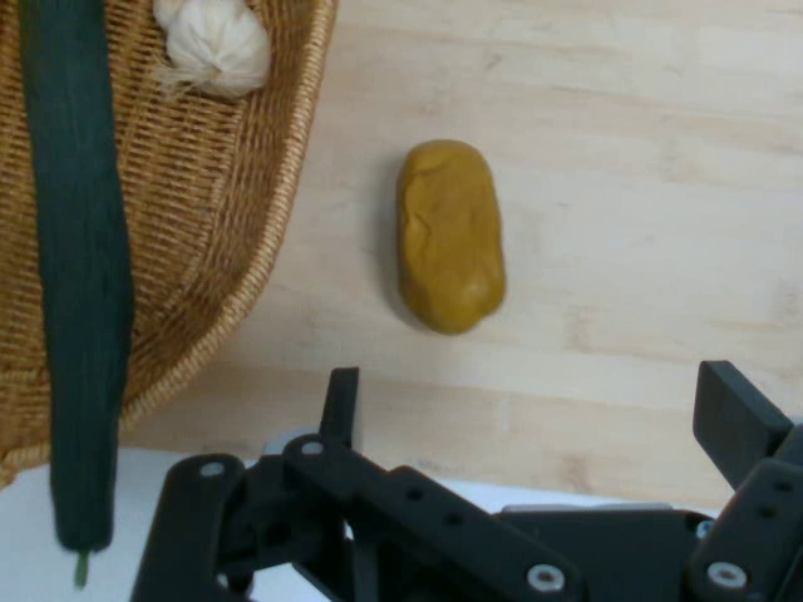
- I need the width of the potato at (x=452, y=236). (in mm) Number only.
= 48
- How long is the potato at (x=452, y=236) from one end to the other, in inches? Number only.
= 3.6
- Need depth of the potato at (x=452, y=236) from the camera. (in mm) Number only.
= 345
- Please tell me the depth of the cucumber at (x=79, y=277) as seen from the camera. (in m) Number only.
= 0.306
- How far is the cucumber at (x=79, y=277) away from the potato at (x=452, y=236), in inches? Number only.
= 6.2
